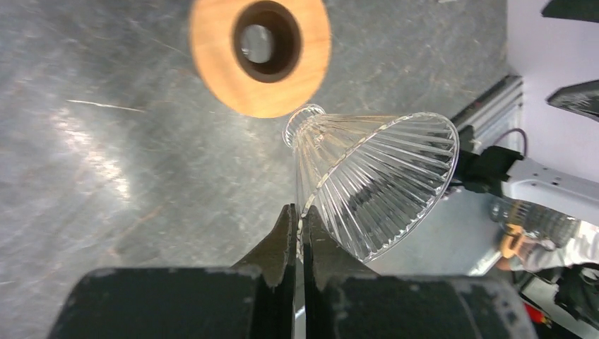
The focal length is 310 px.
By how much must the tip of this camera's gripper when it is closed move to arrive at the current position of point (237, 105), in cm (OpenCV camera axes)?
(-5.2, -7.1, 9.6)

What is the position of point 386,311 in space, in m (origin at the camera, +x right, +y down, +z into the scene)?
(0.008, 0.014, 0.031)

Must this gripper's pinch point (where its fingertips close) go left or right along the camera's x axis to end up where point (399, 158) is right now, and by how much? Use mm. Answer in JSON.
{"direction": "right", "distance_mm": 57}

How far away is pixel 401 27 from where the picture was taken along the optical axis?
49.6 centimetres

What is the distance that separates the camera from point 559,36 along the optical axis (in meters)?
0.628

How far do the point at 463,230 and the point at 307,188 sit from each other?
81.0cm

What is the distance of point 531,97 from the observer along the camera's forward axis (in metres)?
0.753

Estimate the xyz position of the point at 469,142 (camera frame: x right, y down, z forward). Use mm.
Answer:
(373, -63, 687)

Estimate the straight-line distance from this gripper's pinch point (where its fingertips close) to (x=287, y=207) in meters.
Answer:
0.017

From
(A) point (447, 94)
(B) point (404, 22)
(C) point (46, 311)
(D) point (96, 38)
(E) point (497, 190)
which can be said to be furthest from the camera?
(A) point (447, 94)

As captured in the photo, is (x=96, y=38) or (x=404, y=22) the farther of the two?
(x=404, y=22)

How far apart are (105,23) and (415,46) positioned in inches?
17.94

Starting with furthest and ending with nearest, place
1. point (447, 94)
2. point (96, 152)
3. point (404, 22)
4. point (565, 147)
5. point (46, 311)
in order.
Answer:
point (565, 147) > point (447, 94) > point (404, 22) > point (46, 311) > point (96, 152)

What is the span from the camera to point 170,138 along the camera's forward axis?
36.4 centimetres

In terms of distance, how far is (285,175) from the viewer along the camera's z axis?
46.8 cm

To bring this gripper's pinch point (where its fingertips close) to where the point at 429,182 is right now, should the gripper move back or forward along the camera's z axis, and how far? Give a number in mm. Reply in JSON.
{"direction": "forward", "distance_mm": 24}

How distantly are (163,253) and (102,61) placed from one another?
242 millimetres

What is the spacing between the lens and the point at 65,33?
285 mm

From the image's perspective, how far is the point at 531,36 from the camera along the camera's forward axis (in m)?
0.659

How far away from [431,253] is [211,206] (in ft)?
1.937

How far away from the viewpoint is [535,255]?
0.930m

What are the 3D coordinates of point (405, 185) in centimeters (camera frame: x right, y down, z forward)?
(6.0, 0.9, 17.9)

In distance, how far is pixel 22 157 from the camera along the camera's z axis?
29.7cm

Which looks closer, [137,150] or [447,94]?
[137,150]

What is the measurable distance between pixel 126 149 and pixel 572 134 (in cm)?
93.4

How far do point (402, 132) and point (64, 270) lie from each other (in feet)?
1.312

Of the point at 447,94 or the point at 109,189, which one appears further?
the point at 447,94
